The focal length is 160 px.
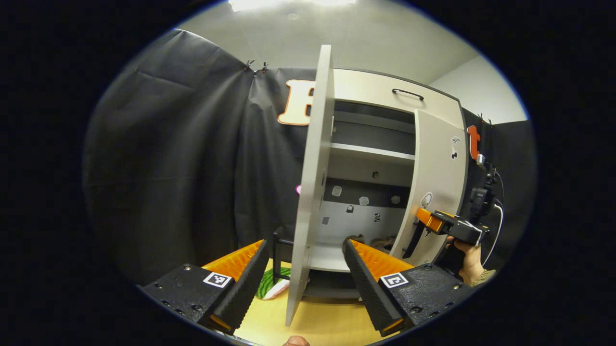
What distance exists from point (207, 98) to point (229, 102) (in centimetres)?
13.6

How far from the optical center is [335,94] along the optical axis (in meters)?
0.380

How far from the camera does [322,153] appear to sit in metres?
0.186

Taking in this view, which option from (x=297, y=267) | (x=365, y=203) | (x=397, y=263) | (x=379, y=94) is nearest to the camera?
(x=397, y=263)

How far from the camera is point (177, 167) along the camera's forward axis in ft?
1.231

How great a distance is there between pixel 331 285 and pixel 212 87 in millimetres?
1059

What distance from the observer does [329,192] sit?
655mm

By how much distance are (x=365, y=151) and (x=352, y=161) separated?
226 mm

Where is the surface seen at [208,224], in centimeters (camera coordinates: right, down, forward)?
(-41.8, 23.6, 51.3)

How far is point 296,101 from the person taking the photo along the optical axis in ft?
2.337

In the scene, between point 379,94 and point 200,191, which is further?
point 200,191

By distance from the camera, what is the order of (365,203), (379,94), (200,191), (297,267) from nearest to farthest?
(297,267), (379,94), (200,191), (365,203)

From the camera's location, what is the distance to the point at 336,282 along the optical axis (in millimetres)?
486

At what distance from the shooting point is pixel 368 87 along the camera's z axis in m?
0.367

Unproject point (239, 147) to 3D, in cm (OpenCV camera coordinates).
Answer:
(-32.8, -14.9, 67.1)

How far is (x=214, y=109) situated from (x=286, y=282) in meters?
0.895

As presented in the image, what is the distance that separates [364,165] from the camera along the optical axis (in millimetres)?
630

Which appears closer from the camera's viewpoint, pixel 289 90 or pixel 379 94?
pixel 379 94

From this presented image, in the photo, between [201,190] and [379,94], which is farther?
[201,190]

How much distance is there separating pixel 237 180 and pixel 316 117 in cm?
63.7

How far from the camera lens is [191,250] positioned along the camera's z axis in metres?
0.393

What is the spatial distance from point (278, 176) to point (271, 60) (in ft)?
2.933

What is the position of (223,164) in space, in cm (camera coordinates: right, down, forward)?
(-37.4, -5.3, 59.7)
